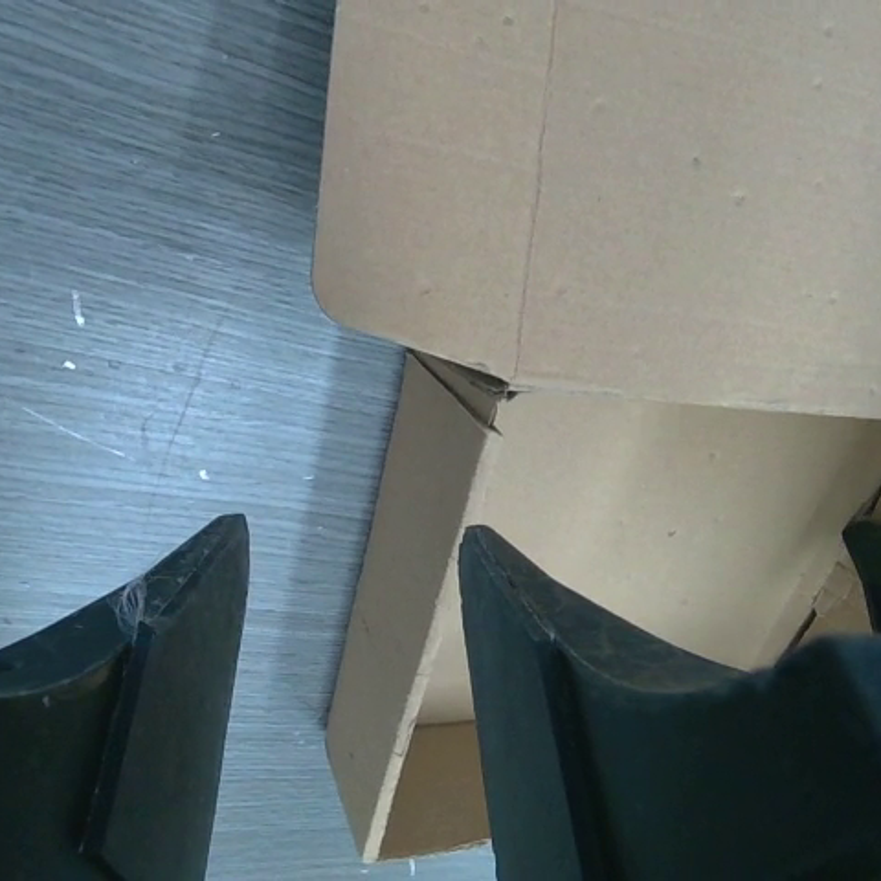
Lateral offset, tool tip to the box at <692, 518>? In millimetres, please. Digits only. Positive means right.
149
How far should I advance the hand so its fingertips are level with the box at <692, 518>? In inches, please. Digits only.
4
